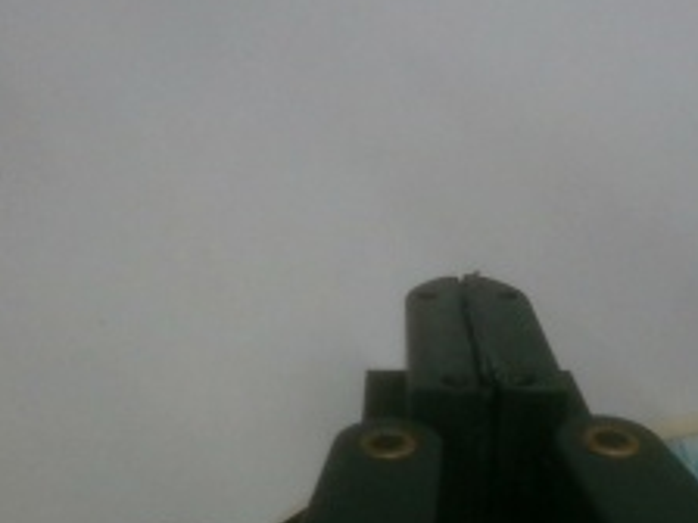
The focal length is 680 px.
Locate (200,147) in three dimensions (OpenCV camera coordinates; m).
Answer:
(-0.037, -0.029, 0.177)

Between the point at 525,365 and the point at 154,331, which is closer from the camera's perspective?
the point at 525,365

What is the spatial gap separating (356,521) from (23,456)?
0.108 m

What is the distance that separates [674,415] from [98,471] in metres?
0.117

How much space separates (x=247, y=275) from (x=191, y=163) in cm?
3.7

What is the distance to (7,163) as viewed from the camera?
178mm

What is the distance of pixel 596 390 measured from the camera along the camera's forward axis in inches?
5.40

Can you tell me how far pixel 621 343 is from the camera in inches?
5.59

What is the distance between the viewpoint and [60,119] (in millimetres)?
185

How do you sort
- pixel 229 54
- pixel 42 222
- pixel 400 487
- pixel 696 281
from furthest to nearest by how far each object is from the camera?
pixel 229 54
pixel 42 222
pixel 696 281
pixel 400 487

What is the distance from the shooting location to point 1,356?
15.1 cm

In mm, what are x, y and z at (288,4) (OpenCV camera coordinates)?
(-17, -75, 202)

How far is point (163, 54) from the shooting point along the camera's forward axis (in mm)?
195

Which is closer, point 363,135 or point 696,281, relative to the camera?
point 696,281

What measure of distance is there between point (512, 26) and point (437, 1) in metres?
0.024

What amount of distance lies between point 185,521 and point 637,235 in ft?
0.383

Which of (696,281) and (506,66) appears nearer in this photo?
(696,281)

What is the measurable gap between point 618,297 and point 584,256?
12 mm

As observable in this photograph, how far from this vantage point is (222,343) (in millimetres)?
149

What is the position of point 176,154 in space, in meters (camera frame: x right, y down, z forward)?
(-0.043, -0.027, 0.176)

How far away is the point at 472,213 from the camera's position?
162 millimetres

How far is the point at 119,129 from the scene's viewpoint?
0.182m

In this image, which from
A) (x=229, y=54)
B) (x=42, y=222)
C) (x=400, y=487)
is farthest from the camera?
(x=229, y=54)
